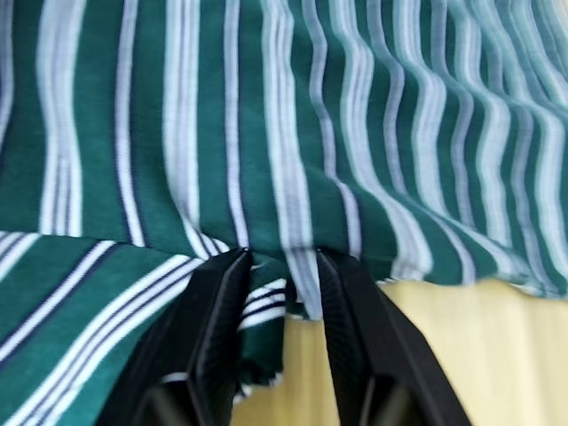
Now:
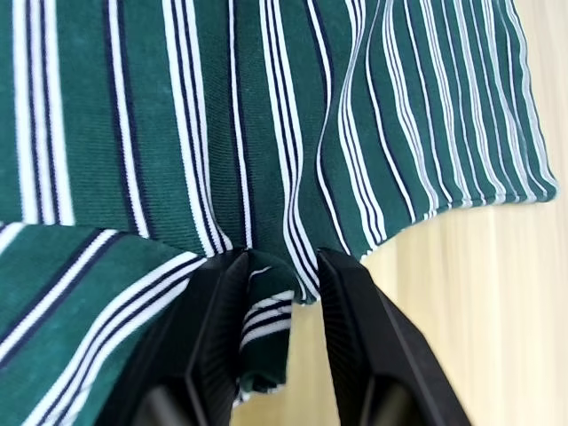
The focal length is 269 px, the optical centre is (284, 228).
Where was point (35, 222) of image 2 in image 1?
moved
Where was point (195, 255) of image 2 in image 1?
moved
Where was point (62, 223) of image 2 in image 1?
moved
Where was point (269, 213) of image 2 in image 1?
moved
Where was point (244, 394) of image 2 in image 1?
on the gripper
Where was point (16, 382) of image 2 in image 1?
moved
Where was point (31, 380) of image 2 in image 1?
moved
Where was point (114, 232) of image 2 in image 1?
moved
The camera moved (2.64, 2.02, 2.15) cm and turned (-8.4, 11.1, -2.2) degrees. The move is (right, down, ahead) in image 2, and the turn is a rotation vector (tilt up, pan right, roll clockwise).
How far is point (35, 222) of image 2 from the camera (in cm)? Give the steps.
Same point in image 1: it moved, so can't triangulate
Depth by eye ≈ 7.8 cm
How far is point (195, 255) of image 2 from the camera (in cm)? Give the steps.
Same point in image 1: it moved, so can't triangulate
Depth by eye ≈ 9.2 cm
